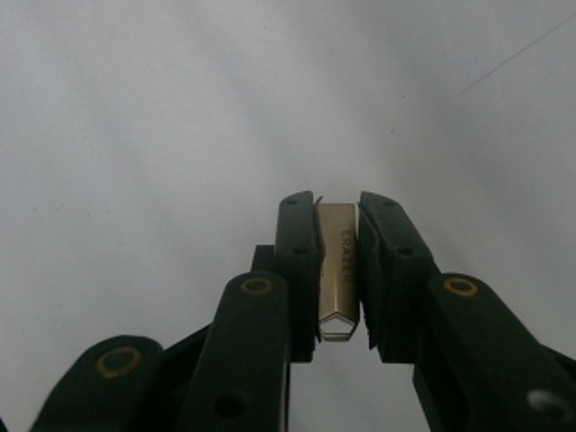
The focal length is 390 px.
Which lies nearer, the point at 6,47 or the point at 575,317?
the point at 575,317

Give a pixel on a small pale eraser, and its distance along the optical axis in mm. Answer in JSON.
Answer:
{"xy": [339, 270], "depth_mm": 87}

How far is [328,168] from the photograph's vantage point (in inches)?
5.68

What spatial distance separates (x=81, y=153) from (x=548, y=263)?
0.177 metres

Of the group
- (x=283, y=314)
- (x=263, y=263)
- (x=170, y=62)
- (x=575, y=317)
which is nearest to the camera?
(x=283, y=314)

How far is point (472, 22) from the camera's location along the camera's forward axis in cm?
14.2

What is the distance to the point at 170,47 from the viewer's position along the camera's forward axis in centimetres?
15.5

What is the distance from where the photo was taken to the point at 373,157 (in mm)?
143

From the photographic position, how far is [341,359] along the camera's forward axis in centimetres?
13.8

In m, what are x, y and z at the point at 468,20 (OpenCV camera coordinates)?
(0.068, -0.073, 0.143)

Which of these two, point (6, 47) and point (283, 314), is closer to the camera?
point (283, 314)

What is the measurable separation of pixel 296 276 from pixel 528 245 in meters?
0.101

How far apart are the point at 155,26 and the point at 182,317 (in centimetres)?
11.4

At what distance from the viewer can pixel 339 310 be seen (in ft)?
0.270

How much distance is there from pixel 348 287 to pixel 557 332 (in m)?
0.094

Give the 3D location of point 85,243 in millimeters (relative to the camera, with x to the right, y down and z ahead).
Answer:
(-77, 11, 152)

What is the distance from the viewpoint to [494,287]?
0.439 ft

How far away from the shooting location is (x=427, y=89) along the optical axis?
0.142 meters
